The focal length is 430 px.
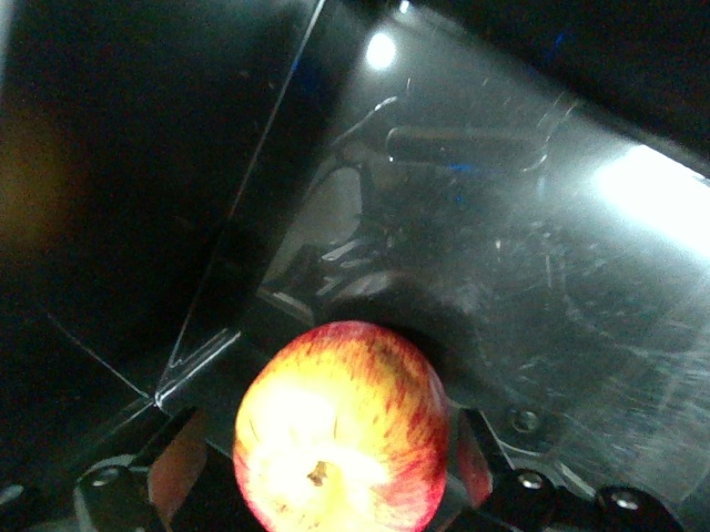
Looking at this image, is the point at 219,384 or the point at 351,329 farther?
the point at 219,384

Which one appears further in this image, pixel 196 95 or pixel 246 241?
pixel 246 241

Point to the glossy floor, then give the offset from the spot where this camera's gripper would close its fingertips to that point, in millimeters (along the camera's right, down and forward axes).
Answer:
(533,288), offset (75, -56, -5)

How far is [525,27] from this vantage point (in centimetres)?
13.6

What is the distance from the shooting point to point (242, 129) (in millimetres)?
156

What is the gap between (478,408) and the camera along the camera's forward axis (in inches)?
7.01

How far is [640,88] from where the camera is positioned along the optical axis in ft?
0.43

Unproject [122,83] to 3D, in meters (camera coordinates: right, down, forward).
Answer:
(-0.055, -0.044, 0.100)

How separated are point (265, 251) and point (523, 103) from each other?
0.11 meters

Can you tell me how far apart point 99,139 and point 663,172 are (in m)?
0.17

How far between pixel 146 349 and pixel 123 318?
3.5cm

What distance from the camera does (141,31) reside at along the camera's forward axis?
3.80 inches

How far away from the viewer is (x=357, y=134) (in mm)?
161

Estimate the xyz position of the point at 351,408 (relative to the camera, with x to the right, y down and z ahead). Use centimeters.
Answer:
(-0.2, 4.0, 12.4)

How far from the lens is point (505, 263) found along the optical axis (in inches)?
6.28

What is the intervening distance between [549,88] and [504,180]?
32mm

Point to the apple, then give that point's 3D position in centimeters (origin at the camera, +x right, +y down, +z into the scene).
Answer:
(342, 433), at (-0.5, 4.6, 12.1)

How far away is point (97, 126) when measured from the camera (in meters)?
0.10

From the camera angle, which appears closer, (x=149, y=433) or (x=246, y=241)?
(x=246, y=241)
